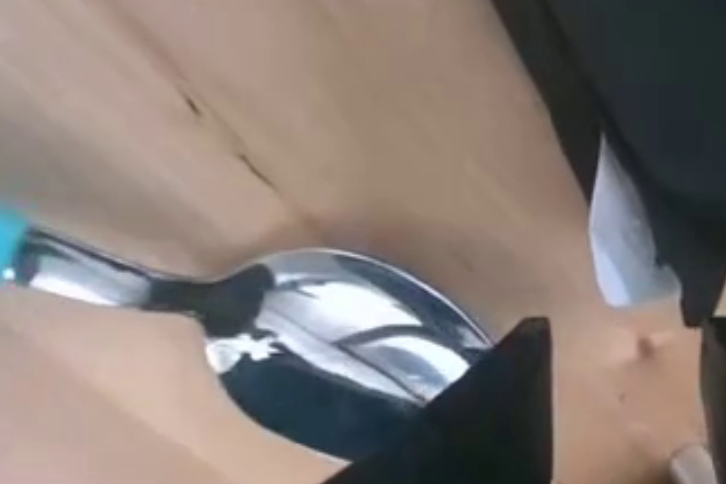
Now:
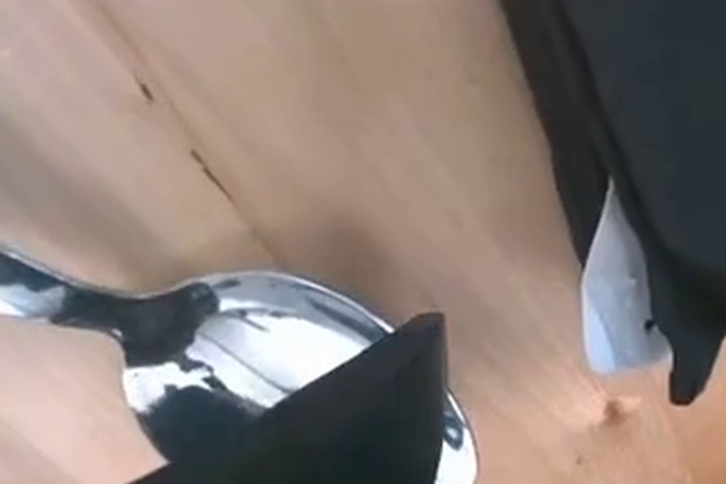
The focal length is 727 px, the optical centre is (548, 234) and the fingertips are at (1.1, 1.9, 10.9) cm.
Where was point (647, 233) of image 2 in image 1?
[643, 179]
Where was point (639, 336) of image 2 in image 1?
[649, 273]
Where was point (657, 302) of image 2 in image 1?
[661, 240]
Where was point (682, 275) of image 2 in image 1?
[682, 212]
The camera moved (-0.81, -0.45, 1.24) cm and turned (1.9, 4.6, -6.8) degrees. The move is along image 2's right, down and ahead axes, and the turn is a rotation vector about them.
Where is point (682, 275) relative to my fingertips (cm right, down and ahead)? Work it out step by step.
Match in image 1: (682, 212)
Lens distortion: small
Without the rotation = (682, 212) rotated by (-1.9, -4.6, 6.8) degrees = (623, 249)
Disparity in x = 623 - 682 = -59 px
Pixels from centre = 623 - 548 = 75 px
Depth = (focal length * move right - pixels from centre * move ahead) / disparity = (727 * (-0.81) - 75 * 1.24) / (-59) = (-588.87 - 93) / (-59) = -681.87 / (-59) = 11.6 cm
Right of the camera = (x - centre x) * depth / focal length = (682 - 548) * 11.6 / 727 = 2.1 cm
Down from the camera = (y - centre y) * depth / focal length = (275 - 234) * 11.6 / 727 = 0.7 cm
Offset = (right, down, depth) - fingertips = (2.1, 0.7, 11.6) - (1.1, 1.9, 10.9) = (1.0, -1.2, 0.7) cm
Between the fingers? maybe
